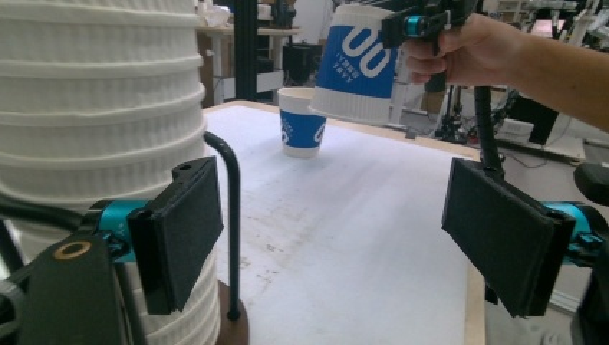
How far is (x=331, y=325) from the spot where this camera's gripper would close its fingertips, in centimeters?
14.0

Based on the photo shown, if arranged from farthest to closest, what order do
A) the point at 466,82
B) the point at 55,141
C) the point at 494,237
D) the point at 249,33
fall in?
1. the point at 249,33
2. the point at 466,82
3. the point at 55,141
4. the point at 494,237

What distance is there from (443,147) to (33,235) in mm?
596

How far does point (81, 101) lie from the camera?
0.090m

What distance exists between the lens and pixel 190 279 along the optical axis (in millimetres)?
80

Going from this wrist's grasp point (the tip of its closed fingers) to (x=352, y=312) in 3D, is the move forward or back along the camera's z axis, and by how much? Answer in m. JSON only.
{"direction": "forward", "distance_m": 0.110}

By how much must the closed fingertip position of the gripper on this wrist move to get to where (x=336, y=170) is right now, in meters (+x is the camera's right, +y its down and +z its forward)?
(0.037, -0.008, 0.329)

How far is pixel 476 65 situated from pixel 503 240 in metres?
0.330

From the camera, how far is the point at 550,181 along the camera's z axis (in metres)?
2.056

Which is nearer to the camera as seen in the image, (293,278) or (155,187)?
(155,187)

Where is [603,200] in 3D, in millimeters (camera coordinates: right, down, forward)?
(318, 31, 327)

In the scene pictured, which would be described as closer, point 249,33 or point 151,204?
point 151,204

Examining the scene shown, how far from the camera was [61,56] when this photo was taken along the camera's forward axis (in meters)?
0.084

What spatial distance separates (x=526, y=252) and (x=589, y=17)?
2.846m

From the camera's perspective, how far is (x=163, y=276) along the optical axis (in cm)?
7.0

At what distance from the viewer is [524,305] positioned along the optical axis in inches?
2.43

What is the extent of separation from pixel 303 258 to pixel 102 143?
7.98 inches

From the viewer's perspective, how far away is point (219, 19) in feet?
7.181

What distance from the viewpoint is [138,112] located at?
0.099 m

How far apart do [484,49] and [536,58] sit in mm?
52

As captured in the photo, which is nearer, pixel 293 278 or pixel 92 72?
pixel 92 72

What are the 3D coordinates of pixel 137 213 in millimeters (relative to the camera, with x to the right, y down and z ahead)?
(-37, 10, 69)

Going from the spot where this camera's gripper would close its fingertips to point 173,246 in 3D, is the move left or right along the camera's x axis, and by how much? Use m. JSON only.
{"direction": "left", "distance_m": 0.041}

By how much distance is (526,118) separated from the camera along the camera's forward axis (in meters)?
2.584

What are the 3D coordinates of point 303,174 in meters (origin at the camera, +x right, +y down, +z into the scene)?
(0.001, 0.005, 0.419)

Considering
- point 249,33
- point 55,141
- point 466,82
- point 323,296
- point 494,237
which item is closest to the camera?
point 494,237

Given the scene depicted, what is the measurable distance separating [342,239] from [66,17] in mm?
262
